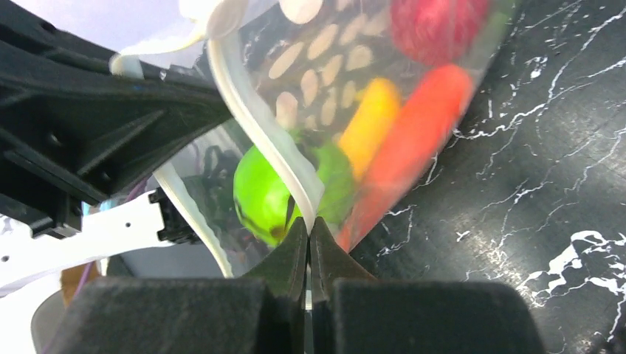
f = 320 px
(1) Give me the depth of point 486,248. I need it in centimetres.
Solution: 31.1 centimetres
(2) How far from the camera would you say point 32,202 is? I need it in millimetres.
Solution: 131 millimetres
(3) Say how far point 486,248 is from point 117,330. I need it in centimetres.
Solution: 34.2 centimetres
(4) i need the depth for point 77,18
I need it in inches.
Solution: 18.0 inches
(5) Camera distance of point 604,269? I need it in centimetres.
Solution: 26.1 centimetres
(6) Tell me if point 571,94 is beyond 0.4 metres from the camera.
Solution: no
